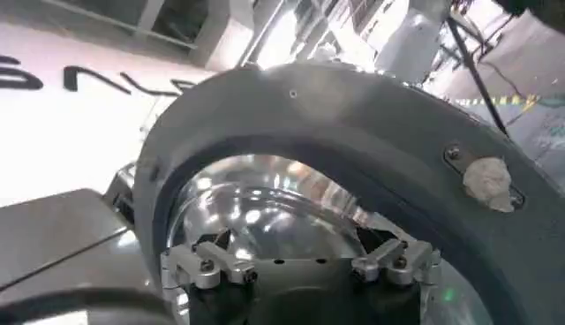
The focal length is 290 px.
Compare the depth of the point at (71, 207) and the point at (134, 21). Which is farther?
the point at (134, 21)
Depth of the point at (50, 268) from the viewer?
43 cm
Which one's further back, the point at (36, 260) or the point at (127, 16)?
the point at (127, 16)
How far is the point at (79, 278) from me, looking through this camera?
44 cm
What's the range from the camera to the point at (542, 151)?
119 cm
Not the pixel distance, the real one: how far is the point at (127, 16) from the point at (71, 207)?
340 cm
